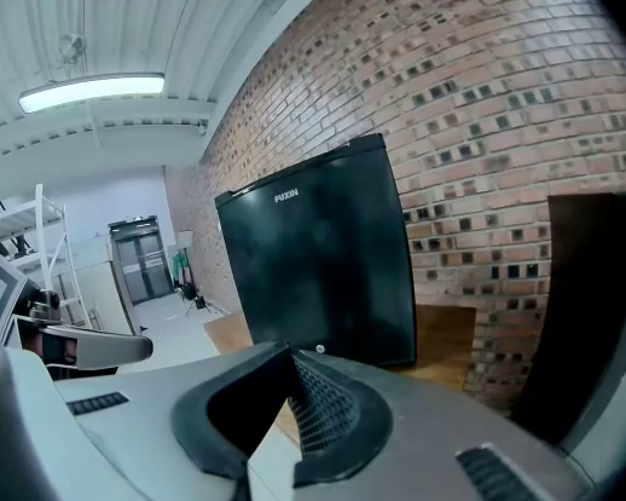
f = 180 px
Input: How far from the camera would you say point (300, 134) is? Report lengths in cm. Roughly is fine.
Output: Estimated at 96 cm.
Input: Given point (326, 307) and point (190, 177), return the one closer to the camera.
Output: Point (326, 307) is the nearer one.
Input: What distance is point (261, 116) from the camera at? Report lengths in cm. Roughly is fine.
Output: 113 cm or so.
